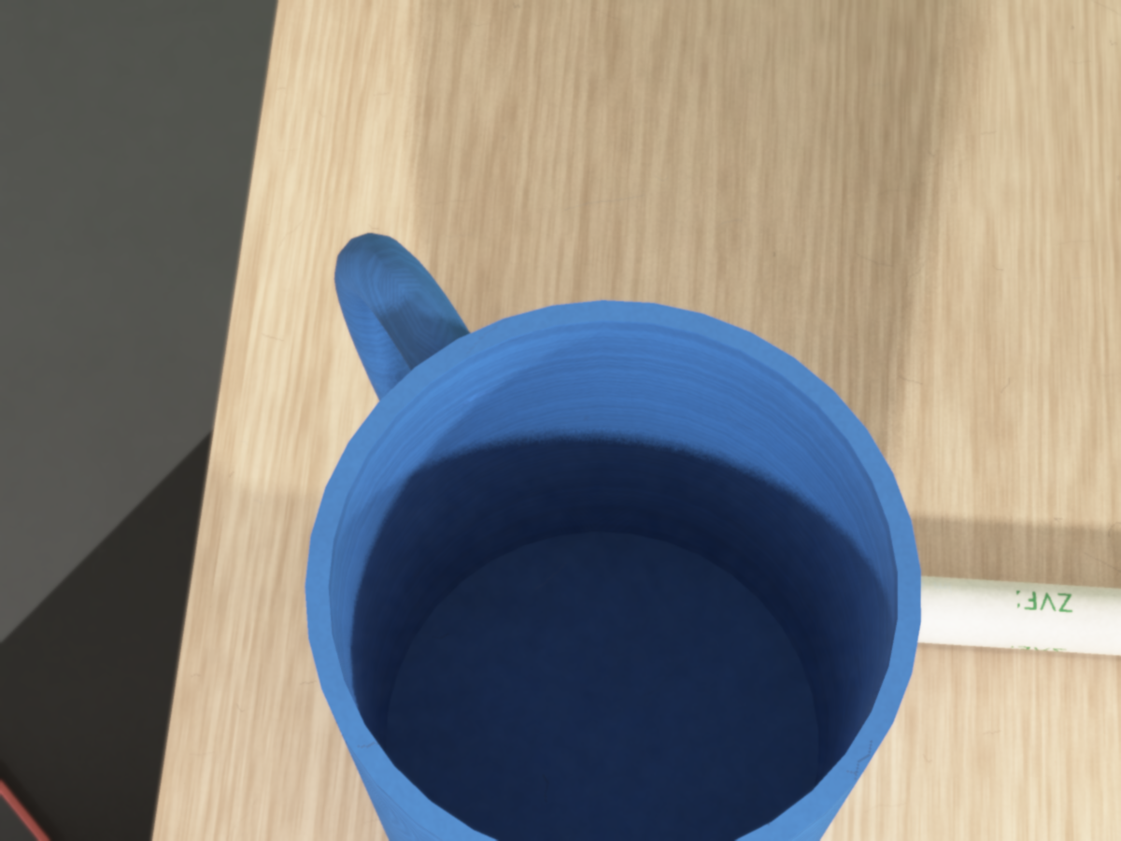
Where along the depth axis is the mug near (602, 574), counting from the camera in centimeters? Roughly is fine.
35

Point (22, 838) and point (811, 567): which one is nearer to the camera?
point (811, 567)

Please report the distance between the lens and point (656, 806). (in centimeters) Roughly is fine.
33

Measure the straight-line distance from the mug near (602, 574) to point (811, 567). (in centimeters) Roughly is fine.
5

